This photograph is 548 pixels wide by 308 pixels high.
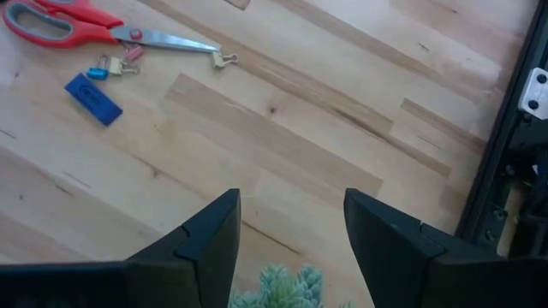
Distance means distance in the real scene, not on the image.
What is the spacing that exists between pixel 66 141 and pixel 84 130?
1.7 cm

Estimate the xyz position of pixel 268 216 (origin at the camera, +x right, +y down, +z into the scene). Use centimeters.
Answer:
(-0.4, 5.4, 24.3)

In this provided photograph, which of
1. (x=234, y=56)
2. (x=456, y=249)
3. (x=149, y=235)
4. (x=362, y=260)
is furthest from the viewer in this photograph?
(x=234, y=56)

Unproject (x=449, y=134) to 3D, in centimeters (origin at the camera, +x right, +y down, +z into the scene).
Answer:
(17.1, -1.9, 27.2)

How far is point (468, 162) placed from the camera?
27.0 centimetres

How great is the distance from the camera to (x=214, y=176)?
0.245 metres

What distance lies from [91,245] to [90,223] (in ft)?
0.059

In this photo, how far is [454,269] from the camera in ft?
0.180

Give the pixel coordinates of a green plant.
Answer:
(287, 287)

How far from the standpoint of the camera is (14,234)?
227 mm

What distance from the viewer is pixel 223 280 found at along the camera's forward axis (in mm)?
80

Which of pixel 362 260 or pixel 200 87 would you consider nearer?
pixel 362 260

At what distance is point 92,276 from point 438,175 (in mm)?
290

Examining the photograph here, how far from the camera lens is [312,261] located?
0.239 metres

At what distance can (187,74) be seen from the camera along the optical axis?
25.9cm

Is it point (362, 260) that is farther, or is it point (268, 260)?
point (268, 260)

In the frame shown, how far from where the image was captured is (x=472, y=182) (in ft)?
0.874

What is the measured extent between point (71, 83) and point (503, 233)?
0.409m
